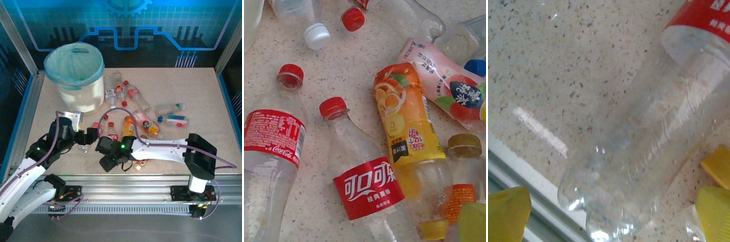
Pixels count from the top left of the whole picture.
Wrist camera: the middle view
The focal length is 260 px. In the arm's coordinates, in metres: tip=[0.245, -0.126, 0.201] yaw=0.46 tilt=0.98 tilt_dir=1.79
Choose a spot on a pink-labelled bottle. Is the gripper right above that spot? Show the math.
Pink-labelled bottle: pixel (457, 90)
Spot straight below the gripper: (277, 235)
Gap right in the image ≈ 0.212 m
Gap up in the image ≈ 0.181 m
Image right, in the arm's axes = (cos(yaw), sin(yaw)) = (cos(0.46), sin(0.46)) = (0.896, 0.444)
Image up, in the arm's axes = (-sin(yaw), cos(yaw)) = (-0.444, 0.896)
Move = gap right · image right + gap up · image up = 0.212 · (0.896, 0.444) + 0.181 · (-0.444, 0.896) = (0.110, 0.256) m
Goal = tip + move = (0.245, -0.126) + (0.110, 0.256) = (0.355, 0.130) m
Length of the move = √(0.110² + 0.256²) = 0.279 m
Lined up (within 0.02 m)? 0.279 ≥ 0.02, so no
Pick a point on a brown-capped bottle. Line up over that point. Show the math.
Brown-capped bottle: pixel (466, 180)
Spot straight below the gripper: (277, 235)
Gap right in the image ≈ 0.207 m
Gap up in the image ≈ 0.062 m
Image right, in the arm's axes = (cos(yaw), sin(yaw)) = (cos(0.46), sin(0.46)) = (0.896, 0.444)
Image up, in the arm's axes = (-sin(yaw), cos(yaw)) = (-0.444, 0.896)
Move = gap right · image right + gap up · image up = 0.207 · (0.896, 0.444) + 0.062 · (-0.444, 0.896) = (0.158, 0.147) m
Goal = tip + move = (0.245, -0.126) + (0.158, 0.147) = (0.403, 0.021) m
Length of the move = √(0.158² + 0.147²) = 0.216 m
Lined up to begin with (within 0.02 m)? 0.216 ≥ 0.02, so no
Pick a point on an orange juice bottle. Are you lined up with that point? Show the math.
Orange juice bottle: pixel (406, 127)
Spot straight below the gripper: (277, 235)
Gap right in the image ≈ 0.123 m
Gap up in the image ≈ 0.110 m
Image right, in the arm's axes = (cos(yaw), sin(yaw)) = (cos(0.46), sin(0.46)) = (0.896, 0.444)
Image up, in the arm's axes = (-sin(yaw), cos(yaw)) = (-0.444, 0.896)
Move = gap right · image right + gap up · image up = 0.123 · (0.896, 0.444) + 0.110 · (-0.444, 0.896) = (0.061, 0.153) m
Goal = tip + move = (0.245, -0.126) + (0.061, 0.153) = (0.306, 0.027) m
Length of the move = √(0.061² + 0.153²) = 0.165 m
Lined up (within 0.02 m)? 0.165 ≥ 0.02, so no
